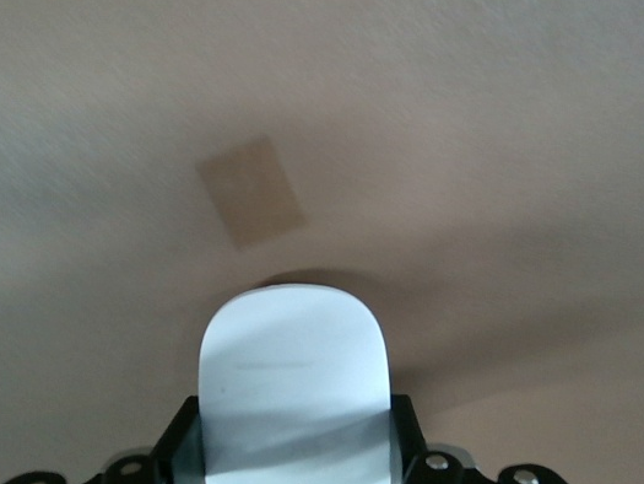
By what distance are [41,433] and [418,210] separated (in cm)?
15.2

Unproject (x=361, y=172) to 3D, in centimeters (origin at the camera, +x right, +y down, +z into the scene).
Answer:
(1.2, -2.1, 14.4)

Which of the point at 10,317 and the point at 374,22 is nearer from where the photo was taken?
the point at 374,22

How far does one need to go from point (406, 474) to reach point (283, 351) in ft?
0.160

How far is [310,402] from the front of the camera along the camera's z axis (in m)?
0.146

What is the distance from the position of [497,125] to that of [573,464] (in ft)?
0.429

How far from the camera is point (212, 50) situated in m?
0.133

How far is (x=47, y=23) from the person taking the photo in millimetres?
131

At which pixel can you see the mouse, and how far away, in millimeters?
(293, 380), 145 millimeters

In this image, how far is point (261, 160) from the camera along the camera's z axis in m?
0.142

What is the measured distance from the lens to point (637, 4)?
131 millimetres

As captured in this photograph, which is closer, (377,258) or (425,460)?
(425,460)

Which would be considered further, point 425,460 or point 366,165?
point 366,165

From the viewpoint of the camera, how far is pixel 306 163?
0.469 ft

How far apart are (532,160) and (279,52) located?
8.2 cm

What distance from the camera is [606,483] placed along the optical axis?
0.589 ft

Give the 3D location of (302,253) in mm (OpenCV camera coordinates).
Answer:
(-6, 4, 151)

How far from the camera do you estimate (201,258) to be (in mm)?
151
